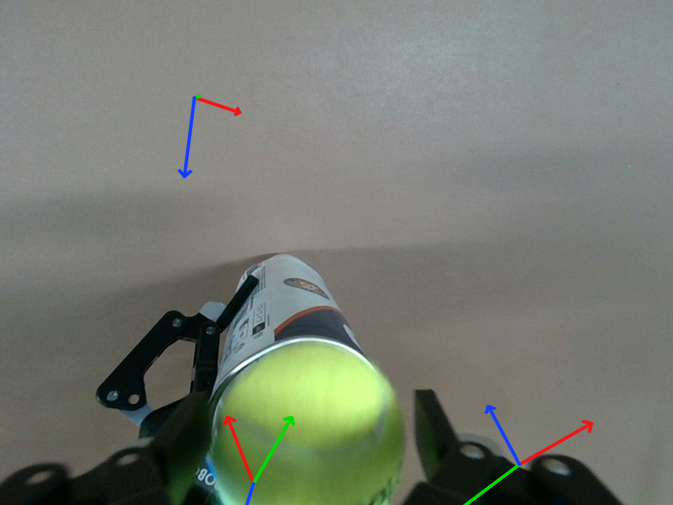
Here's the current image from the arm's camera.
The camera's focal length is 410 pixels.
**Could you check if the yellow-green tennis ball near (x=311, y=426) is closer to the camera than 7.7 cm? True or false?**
false

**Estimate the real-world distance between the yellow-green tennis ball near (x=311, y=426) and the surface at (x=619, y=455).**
About 53.4 cm.

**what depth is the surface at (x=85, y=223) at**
I'd say 31.8 cm.

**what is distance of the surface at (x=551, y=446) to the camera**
Roughly 47.3 cm from the viewpoint.

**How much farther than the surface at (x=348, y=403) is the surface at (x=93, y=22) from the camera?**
Approximately 13.2 cm.

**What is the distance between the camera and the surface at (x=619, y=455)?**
49.9 cm from the camera.

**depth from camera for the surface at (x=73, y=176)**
Its depth is about 30.7 cm.

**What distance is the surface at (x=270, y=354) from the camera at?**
Looks like 15.4 cm.

